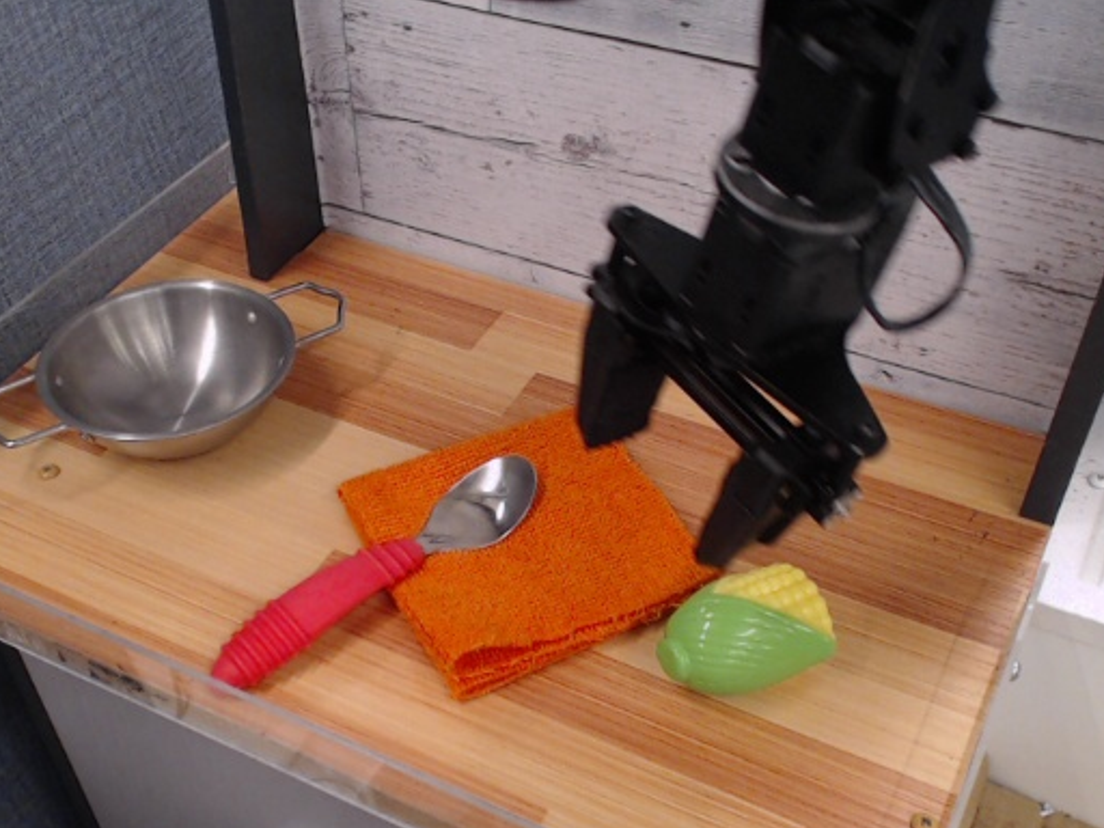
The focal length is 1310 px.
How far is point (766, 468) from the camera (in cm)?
33.5
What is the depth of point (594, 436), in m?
0.397
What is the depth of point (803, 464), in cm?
33.4
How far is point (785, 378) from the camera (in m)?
0.332
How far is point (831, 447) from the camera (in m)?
0.337
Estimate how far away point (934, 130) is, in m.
0.291
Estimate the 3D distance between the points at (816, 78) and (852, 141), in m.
0.016
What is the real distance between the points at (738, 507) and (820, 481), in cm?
2.4
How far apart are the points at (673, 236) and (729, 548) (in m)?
0.088
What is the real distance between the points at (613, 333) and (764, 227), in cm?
7.2
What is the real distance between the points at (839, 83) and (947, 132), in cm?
3.3
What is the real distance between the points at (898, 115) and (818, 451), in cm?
8.9
